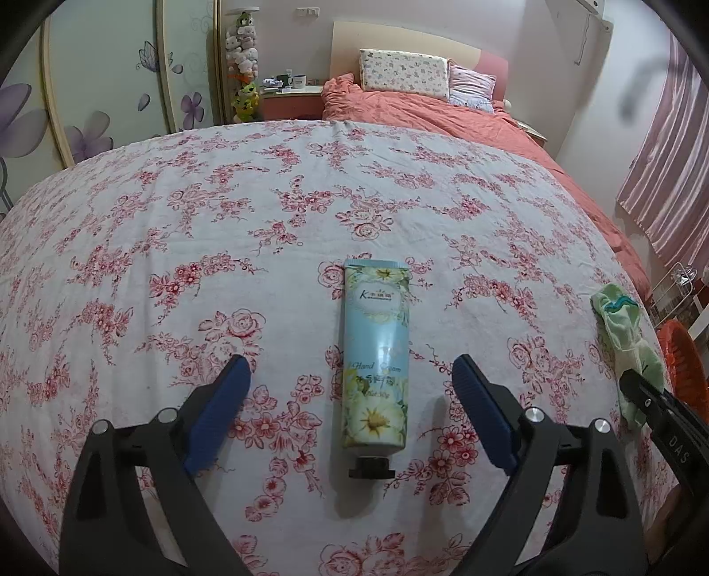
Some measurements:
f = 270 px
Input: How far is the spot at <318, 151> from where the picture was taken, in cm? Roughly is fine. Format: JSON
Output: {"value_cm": 25}
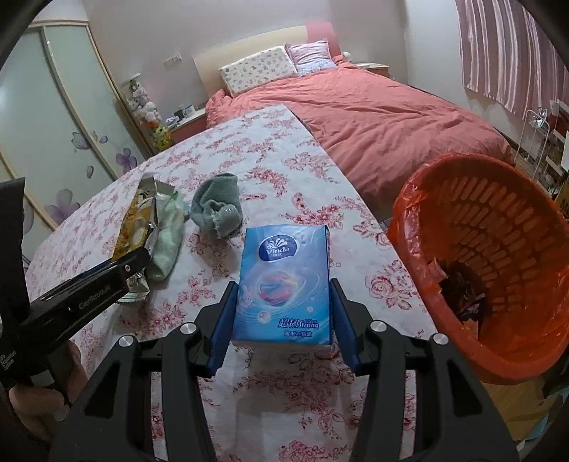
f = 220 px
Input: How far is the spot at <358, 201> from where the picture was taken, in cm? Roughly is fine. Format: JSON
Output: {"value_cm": 19}
